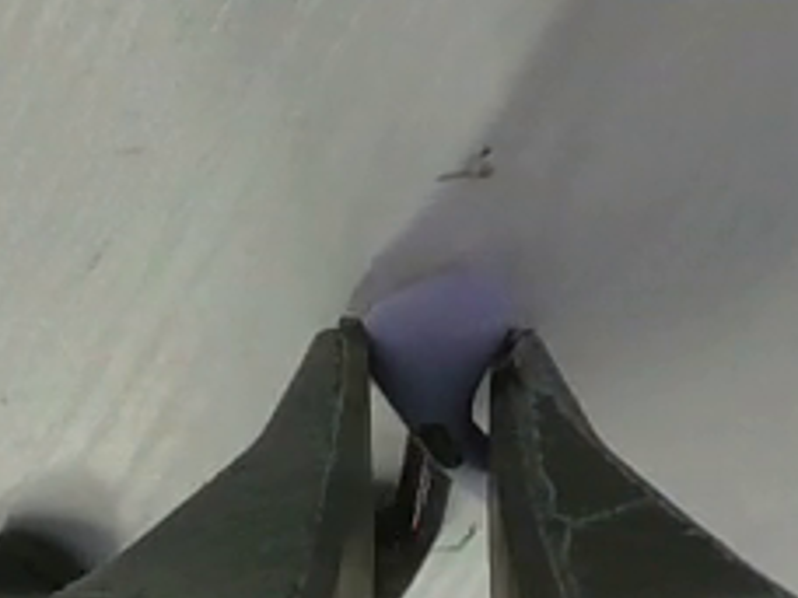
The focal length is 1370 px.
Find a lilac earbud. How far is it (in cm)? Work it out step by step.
Pixel: (439, 316)
Endpoints: (414, 428), (451, 268)
Size in the image = √((451 - 414)² + (428 - 268)²) = 164 px
Actual size ≈ 1.9 cm
Distance from the camera = focal length × actual size / size in the image = 1370 × 1.9 / 164 = 15.9 cm
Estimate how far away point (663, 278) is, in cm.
14.8
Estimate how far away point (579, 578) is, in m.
0.082
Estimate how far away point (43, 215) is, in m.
0.144
